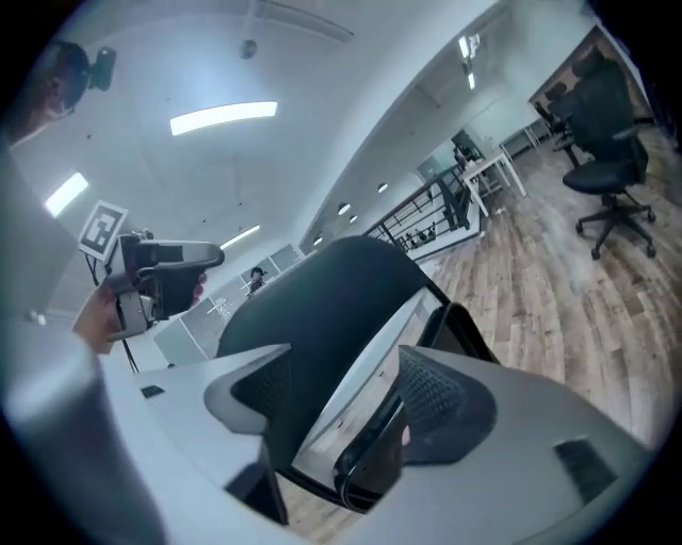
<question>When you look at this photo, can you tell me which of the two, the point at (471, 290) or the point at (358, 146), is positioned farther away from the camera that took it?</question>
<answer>point at (358, 146)</answer>
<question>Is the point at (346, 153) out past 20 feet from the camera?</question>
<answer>No</answer>
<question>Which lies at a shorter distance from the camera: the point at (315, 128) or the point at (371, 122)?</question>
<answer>point at (371, 122)</answer>
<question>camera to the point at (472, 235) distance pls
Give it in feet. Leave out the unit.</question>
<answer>6.3</answer>
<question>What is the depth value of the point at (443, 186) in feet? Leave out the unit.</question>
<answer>6.5</answer>
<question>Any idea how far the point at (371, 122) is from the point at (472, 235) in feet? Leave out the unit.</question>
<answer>7.6</answer>
